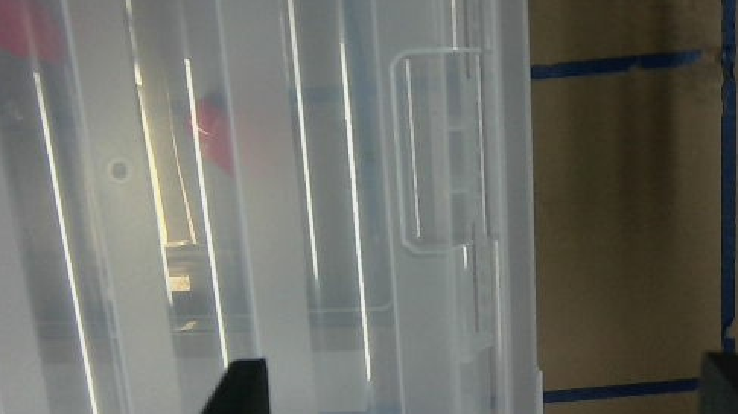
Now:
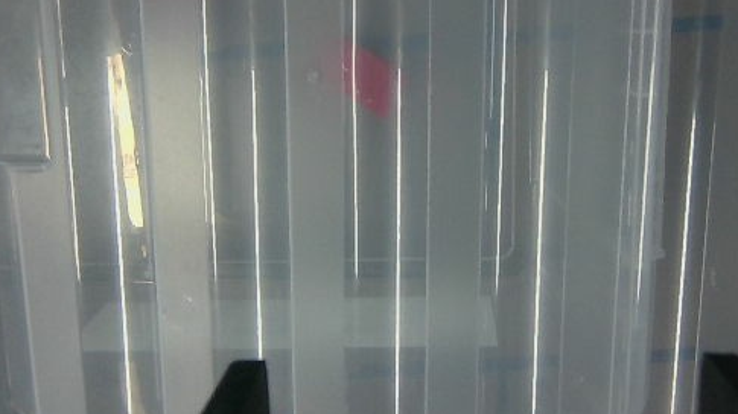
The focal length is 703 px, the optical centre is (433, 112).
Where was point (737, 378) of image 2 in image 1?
on the gripper
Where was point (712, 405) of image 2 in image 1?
on the gripper
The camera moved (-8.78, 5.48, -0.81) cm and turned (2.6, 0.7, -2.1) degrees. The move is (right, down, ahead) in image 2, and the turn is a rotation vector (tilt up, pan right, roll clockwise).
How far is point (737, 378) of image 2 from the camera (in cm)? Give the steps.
In image 1: it moves with the camera, so can't triangulate
Depth by eye ≈ 13.2 cm
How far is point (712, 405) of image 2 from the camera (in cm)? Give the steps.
In image 1: it moves with the camera, so can't triangulate
Depth by eye ≈ 13.8 cm
